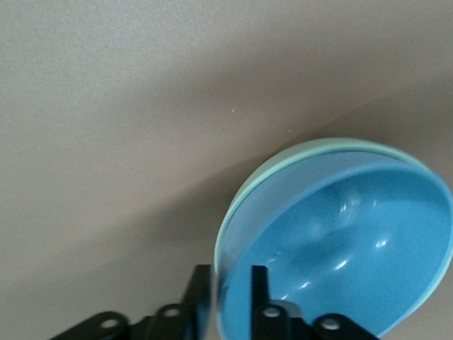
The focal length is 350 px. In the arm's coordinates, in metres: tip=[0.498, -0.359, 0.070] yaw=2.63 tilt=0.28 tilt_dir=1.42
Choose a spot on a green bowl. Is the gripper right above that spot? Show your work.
Green bowl: at (257, 182)
Spot straight below the gripper: (230, 287)
Error right in the picture ~ 0.019 m
Error up in the picture ~ 0.036 m
Picture right, in the arm's axes = (cos(yaw), sin(yaw)) = (cos(2.63), sin(2.63)) = (-0.872, 0.490)
Picture up, in the arm's axes = (-sin(yaw), cos(yaw)) = (-0.490, -0.872)
Move = error right * picture right + error up * picture up = 0.019 * (-0.872, 0.490) + 0.036 * (-0.490, -0.872) = (-0.034, -0.022) m
New position = tip + move = (0.498, -0.359) + (-0.034, -0.022) = (0.464, -0.381) m
Length of the move = sqrt((-0.034)**2 + (-0.022)**2) = 0.040 m
Lined up (within 0.02 m)? 0.040 >= 0.02, so no
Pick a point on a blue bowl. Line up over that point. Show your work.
Blue bowl: at (357, 247)
Spot straight below the gripper: (230, 287)
Error right in the picture ~ 0.083 m
Error up in the picture ~ -0.017 m, ignoring height (the point only appears above the landing spot because of the viewpoint)
Picture right, in the arm's axes = (cos(yaw), sin(yaw)) = (cos(2.63), sin(2.63)) = (-0.872, 0.490)
Picture up, in the arm's axes = (-sin(yaw), cos(yaw)) = (-0.490, -0.872)
Move = error right * picture right + error up * picture up = 0.083 * (-0.872, 0.490) + (-0.017) * (-0.490, -0.872) = (-0.064, 0.055) m
New position = tip + move = (0.498, -0.359) + (-0.064, 0.055) = (0.434, -0.304) m
Length of the move = sqrt((-0.064)**2 + 0.055**2) = 0.084 m
Already lined up (within 0.02 m)? 0.084 >= 0.02, so no
